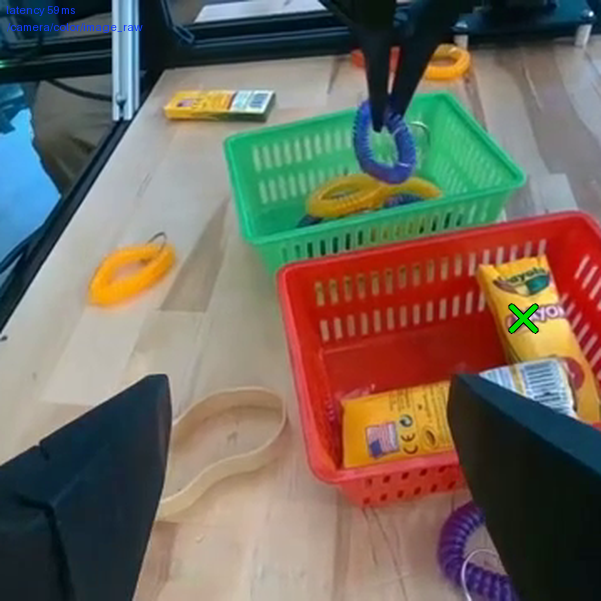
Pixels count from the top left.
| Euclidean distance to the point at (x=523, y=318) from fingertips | 6.7 inches |
